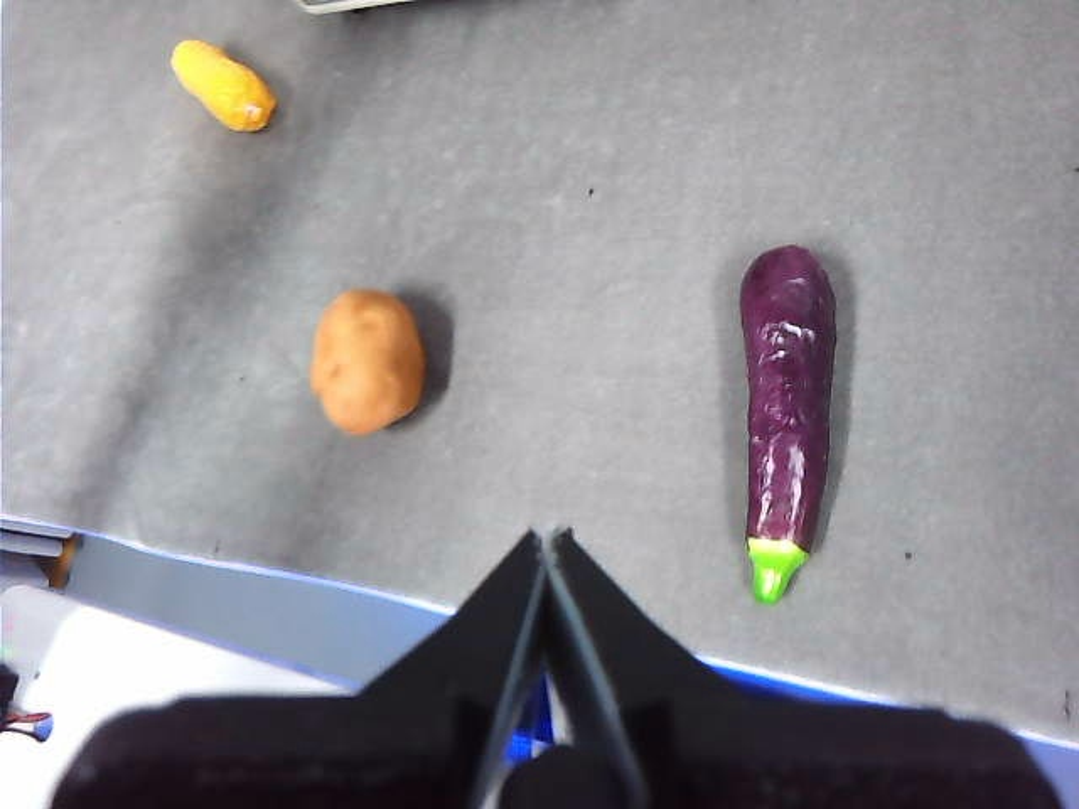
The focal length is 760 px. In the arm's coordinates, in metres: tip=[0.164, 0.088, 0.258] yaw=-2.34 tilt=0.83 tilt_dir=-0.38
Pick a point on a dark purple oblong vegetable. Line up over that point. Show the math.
Dark purple oblong vegetable: pixel (788, 302)
Spot straight below the gripper: (758, 648)
Error right in the picture ≈ 0.035 m
Error up in the picture ≈ 0.148 m
Picture right, in the arm's axes = (cos(yaw), sin(yaw)) = (cos(-2.34), sin(-2.34)) = (-0.696, -0.718)
Picture up, in the arm's axes = (-sin(yaw), cos(yaw)) = (0.718, -0.696)
Move = error right × picture right + error up × picture up = 0.035 × (-0.696, -0.718) + 0.148 × (0.718, -0.696) = (0.082, -0.128) m
Goal = tip + move = (0.164, 0.088) + (0.082, -0.128) = (0.246, -0.040) m
Distance to move = √(0.082² + (-0.128)²) = 0.152 m
Lined up to begin with (within 0.02 m)? 0.152 ≥ 0.02, so no
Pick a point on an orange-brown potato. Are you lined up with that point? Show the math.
Orange-brown potato: pixel (368, 363)
Spot straight below the gripper: (758, 648)
Error right in the picture ≈ -0.191 m
Error up in the picture ≈ 0.152 m
Picture right, in the arm's axes = (cos(yaw), sin(yaw)) = (cos(-2.34), sin(-2.34)) = (-0.696, -0.718)
Picture up, in the arm's axes = (-sin(yaw), cos(yaw)) = (0.718, -0.696)
Move = error right × picture right + error up × picture up = -0.191 × (-0.696, -0.718) + 0.152 × (0.718, -0.696) = (0.242, 0.031) m
Goal = tip + move = (0.164, 0.088) + (0.242, 0.031) = (0.406, 0.119) m
Distance to move = √(0.242² + 0.031²) = 0.244 m
Lined up (within 0.02 m)? 0.244 ≥ 0.02, so no
